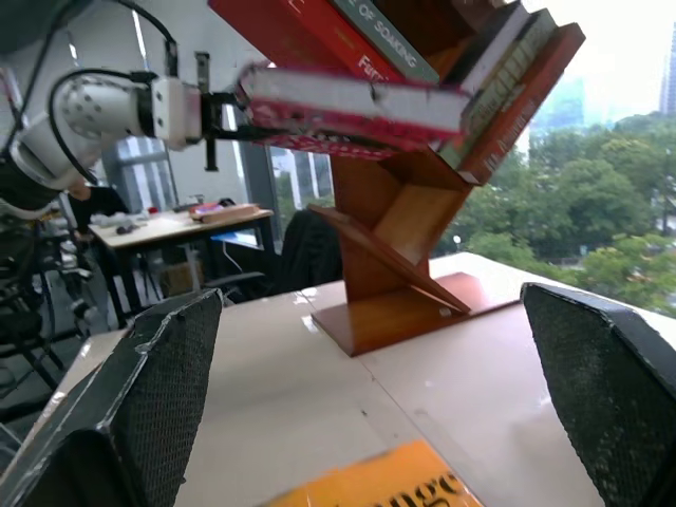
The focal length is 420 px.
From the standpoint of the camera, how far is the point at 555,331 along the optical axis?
0.285ft

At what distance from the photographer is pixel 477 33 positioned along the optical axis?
0.44 meters

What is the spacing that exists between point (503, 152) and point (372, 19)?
0.655ft

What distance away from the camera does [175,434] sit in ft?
0.24

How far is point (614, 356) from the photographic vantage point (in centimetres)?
6.8

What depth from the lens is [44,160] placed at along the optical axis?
0.38 metres

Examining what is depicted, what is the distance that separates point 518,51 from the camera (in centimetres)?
46.3

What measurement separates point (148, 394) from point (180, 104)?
1.130 feet

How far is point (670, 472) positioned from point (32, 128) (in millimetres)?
478

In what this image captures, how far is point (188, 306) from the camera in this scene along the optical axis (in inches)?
3.27

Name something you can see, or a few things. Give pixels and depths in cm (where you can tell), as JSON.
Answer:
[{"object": "book", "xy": [349, 110]}, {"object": "wooden bookshelf", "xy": [423, 243], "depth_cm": 51.9}]

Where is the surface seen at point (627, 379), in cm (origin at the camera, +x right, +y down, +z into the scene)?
(4.7, 2.0, 6.5)

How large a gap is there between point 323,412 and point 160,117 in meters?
0.32

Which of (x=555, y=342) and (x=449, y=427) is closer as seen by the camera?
(x=555, y=342)

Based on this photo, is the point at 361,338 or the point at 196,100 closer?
the point at 196,100

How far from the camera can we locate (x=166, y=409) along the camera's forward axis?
0.07 metres

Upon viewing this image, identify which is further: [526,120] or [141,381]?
[526,120]

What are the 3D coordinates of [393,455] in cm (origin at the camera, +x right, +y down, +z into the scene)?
(4.5, 15.1, 30.5)
